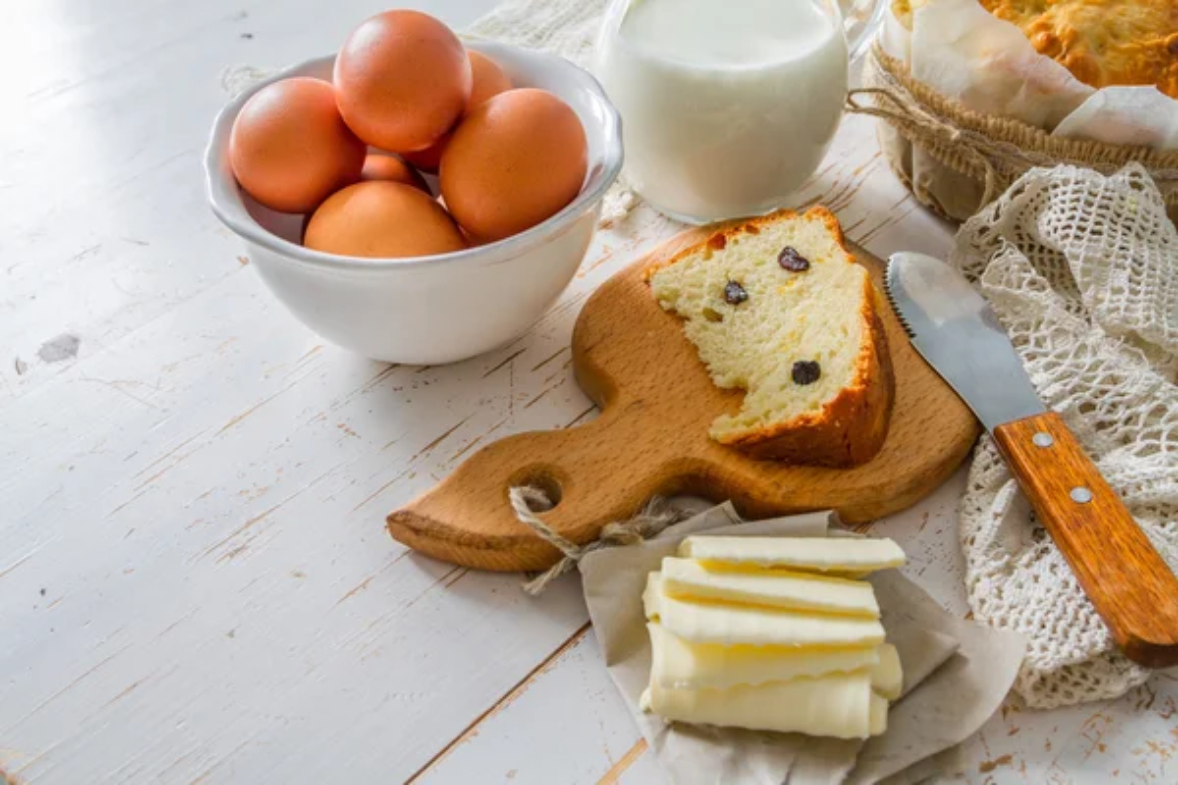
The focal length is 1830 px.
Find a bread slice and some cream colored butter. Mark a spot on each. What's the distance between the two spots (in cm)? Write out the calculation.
Bread slice: at (786, 336), depth ≈ 62.0 cm
Cream colored butter: at (745, 662), depth ≈ 51.7 cm
Offset across the image ≈ 9.8 cm
Depth offset = 62.0 - 51.7 = 10.3 cm
Total distance = √(offset across the image² + depth offset²) = √(9.8² + 10.3²) = 14.2 cm
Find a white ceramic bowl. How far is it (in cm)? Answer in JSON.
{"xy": [440, 281], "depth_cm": 58.2}
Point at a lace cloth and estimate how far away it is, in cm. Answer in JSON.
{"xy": [1098, 385], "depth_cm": 61.1}
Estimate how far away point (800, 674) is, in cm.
51.7
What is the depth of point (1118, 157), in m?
0.65
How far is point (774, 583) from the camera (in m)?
0.53
